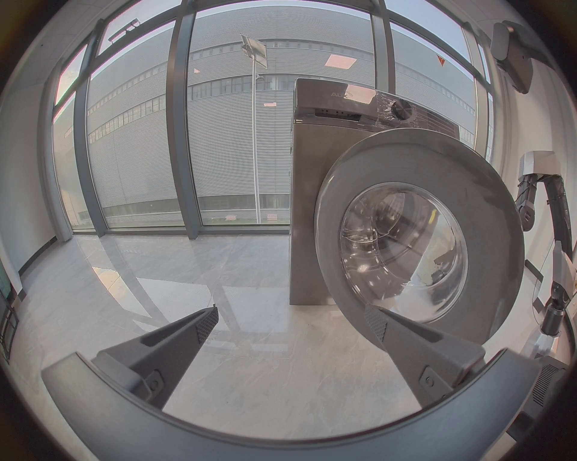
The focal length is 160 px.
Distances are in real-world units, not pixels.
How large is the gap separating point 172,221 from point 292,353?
1427 mm

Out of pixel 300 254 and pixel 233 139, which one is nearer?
pixel 300 254

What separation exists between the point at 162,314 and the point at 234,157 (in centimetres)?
109.1

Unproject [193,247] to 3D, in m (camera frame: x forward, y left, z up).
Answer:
(1.104, 0.733, -0.131)

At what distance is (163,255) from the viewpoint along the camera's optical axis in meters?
0.989

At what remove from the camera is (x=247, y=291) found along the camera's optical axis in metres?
0.764

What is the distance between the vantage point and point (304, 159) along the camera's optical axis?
1.275ft

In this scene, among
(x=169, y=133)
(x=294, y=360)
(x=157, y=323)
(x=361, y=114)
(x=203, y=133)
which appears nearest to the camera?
(x=361, y=114)

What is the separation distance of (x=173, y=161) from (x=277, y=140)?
0.761 meters

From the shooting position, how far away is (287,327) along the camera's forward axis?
0.597 m

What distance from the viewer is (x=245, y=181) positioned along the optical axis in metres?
1.149

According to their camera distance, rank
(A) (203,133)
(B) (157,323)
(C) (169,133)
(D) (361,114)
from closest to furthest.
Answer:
1. (D) (361,114)
2. (B) (157,323)
3. (C) (169,133)
4. (A) (203,133)

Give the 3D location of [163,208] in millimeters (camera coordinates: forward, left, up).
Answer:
(1174, 1129, 196)

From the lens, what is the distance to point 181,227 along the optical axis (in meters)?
1.266

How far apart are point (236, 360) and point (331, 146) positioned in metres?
0.771

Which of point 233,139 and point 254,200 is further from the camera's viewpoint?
point 254,200

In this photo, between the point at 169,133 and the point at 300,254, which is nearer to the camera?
the point at 300,254

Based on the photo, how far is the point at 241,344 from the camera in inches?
20.39

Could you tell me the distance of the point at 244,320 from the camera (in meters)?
0.616

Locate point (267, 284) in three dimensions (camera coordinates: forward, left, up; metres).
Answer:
(0.817, 0.113, -0.291)

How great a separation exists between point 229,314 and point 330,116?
2.713ft

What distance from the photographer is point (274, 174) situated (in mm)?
1134

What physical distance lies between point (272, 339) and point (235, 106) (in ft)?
4.533
